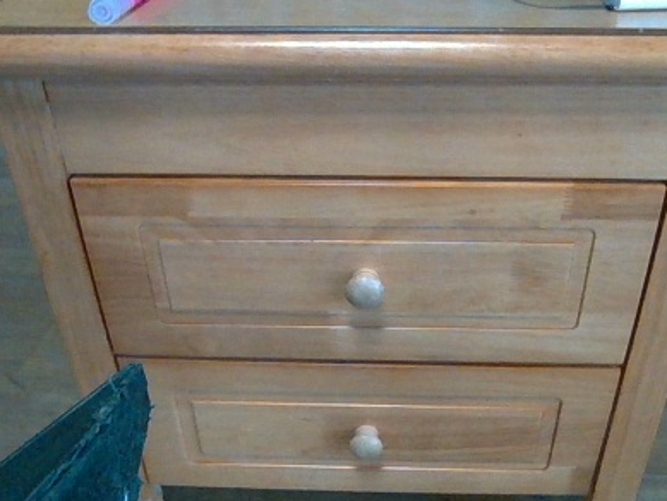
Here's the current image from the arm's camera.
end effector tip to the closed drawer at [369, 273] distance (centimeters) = 35
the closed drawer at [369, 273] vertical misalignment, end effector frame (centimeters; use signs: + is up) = -18
